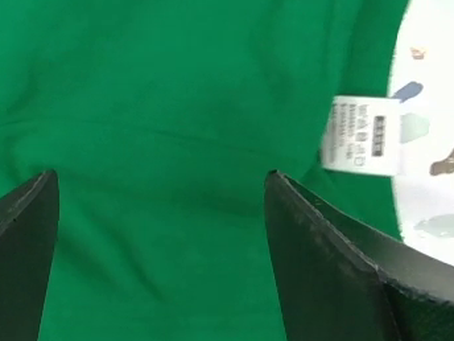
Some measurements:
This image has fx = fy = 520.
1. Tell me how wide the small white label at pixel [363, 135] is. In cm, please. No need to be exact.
3 centimeters
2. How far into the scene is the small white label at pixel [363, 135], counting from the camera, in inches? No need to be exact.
8 inches
